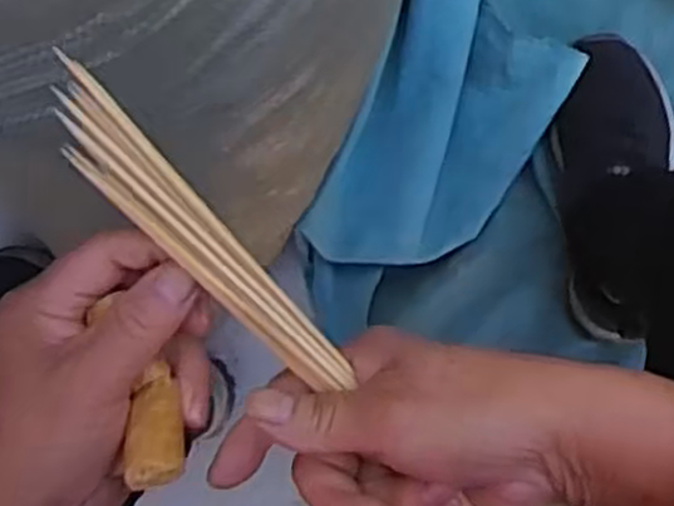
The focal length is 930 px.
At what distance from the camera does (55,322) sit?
1.124ft

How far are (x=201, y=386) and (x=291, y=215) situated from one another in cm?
35.6

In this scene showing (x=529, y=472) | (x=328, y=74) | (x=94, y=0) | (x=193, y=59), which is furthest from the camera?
(x=328, y=74)

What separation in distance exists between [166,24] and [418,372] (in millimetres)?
230

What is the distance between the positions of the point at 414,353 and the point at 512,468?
0.174 feet

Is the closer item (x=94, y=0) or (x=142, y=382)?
(x=142, y=382)

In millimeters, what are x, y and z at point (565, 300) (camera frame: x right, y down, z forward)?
(187, 39, 761)

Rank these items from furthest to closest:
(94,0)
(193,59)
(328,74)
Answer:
(328,74)
(193,59)
(94,0)

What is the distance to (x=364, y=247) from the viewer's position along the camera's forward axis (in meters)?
0.771

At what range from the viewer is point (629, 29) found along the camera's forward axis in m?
0.770

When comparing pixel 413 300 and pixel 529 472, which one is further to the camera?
pixel 413 300

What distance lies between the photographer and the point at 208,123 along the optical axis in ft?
1.813

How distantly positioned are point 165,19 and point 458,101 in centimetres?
35.9

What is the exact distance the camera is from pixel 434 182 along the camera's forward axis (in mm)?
765

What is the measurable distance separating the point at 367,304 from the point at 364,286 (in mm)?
15

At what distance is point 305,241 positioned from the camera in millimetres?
776

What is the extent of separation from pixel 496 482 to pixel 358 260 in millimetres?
447

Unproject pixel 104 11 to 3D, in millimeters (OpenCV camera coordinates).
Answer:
(-104, -108, 420)

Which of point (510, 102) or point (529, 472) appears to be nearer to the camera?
point (529, 472)

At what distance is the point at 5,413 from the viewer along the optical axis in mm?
336

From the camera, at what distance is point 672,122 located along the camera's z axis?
0.754 metres

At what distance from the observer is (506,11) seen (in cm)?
77.4

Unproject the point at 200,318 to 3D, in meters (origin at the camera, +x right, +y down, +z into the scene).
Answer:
(-0.052, 0.025, 0.355)
